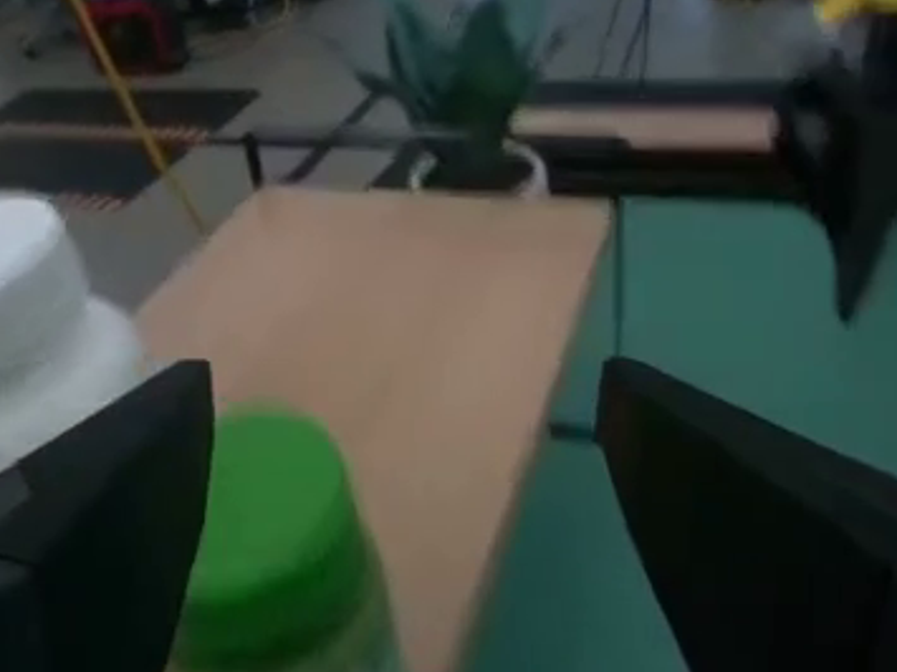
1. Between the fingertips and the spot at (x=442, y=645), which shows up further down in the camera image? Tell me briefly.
In the camera image, the spot at (x=442, y=645) appears further down.
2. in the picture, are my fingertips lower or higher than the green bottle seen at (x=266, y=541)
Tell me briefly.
The fingertips are higher in the picture.
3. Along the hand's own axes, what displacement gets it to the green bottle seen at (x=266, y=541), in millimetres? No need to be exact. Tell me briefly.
22 millimeters left, 37 millimeters down and 16 millimeters forward, gripper frame.
